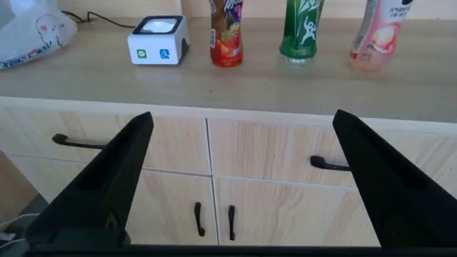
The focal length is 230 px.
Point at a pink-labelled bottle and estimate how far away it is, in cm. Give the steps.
Location: (377, 37)
Endpoints: (360, 26), (397, 38)
Size in the image = sqrt((397 - 360)**2 + (38 - 26)**2) = 39 px
Actual size ~ 6.6 cm
Distance = focal length * actual size / size in the image = 230 * 6.6 / 39 = 38.9 cm
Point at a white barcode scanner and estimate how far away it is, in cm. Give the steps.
Location: (158, 40)
Endpoints: (127, 39), (188, 39)
Size in the image = 188 - 127 = 61 px
Actual size ~ 12.4 cm
Distance = focal length * actual size / size in the image = 230 * 12.4 / 61 = 46.8 cm
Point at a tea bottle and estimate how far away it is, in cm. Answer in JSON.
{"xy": [226, 34], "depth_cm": 41.9}
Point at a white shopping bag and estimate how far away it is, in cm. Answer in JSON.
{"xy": [28, 39], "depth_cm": 50.2}
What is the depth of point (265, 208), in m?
0.53
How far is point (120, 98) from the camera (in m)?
0.40
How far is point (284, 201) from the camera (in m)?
0.50
